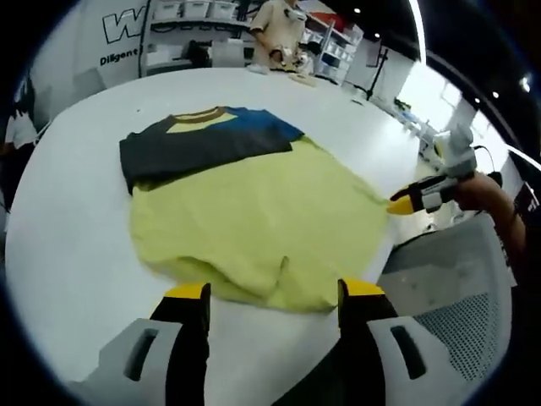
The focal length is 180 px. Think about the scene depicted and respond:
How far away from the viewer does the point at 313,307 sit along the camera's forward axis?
152 mm

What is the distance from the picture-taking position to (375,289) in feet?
0.282

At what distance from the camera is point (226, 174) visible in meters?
0.237

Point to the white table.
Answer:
(76, 228)

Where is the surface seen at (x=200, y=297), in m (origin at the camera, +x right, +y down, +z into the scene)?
(-0.041, 0.052, 0.084)

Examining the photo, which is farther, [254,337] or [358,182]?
[358,182]

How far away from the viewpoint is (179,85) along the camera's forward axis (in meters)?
0.493

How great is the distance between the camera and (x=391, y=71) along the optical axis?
10.328 ft

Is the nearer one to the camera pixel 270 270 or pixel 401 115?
pixel 270 270

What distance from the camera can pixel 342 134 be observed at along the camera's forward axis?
0.457 metres

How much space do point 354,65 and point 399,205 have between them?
5159mm

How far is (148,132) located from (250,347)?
364 mm

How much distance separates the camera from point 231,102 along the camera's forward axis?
1.401 ft

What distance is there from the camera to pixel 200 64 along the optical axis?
4.805 feet

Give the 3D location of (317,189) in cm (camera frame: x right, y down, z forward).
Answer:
(6.4, -1.9, 26.5)

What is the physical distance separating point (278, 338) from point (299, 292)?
52 millimetres

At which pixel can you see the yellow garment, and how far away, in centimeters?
(254, 224), 19.8 centimeters

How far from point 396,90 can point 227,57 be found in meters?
4.607

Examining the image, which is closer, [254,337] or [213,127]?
[254,337]
